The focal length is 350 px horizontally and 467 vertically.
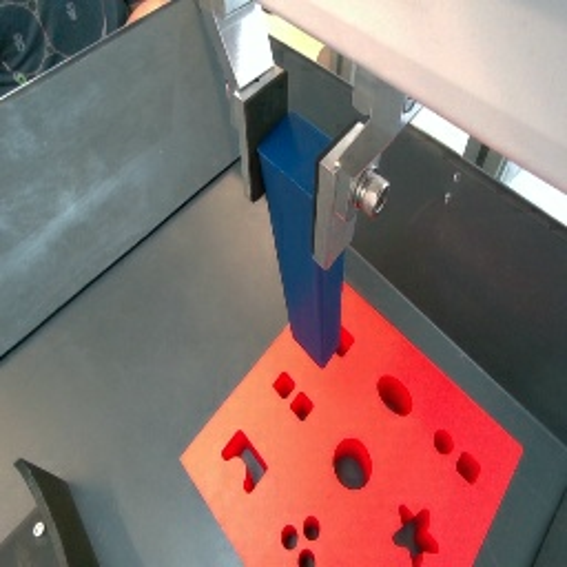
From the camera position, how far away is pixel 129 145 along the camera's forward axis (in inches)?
20.13

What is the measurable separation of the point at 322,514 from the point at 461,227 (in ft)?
0.842

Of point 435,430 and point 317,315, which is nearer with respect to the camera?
point 317,315

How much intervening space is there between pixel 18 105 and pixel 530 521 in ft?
2.282

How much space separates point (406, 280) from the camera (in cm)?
43.8

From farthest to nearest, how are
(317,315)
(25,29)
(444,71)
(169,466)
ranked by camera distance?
(25,29) → (169,466) → (317,315) → (444,71)

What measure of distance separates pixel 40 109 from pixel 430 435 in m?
0.564

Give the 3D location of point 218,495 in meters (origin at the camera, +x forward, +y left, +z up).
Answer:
(0.313, 0.054, -0.145)

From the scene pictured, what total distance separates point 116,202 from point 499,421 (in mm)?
534

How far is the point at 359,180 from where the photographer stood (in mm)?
108

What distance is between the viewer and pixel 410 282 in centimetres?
43.5

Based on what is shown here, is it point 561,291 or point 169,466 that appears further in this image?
point 169,466

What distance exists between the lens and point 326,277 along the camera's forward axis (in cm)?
16.7

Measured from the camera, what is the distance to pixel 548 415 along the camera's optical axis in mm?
359

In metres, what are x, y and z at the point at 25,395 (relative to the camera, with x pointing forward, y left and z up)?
(0.422, 0.310, -0.104)

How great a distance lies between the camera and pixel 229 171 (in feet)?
1.877

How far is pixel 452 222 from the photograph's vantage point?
366mm

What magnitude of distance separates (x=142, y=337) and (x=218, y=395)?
121 millimetres

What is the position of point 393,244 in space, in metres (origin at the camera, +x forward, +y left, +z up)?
(0.436, -0.147, 0.037)

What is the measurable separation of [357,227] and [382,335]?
0.140 meters

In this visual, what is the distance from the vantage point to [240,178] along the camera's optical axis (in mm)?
563

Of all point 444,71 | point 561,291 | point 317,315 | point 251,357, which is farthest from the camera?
point 251,357

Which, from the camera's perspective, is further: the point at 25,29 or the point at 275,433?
the point at 25,29
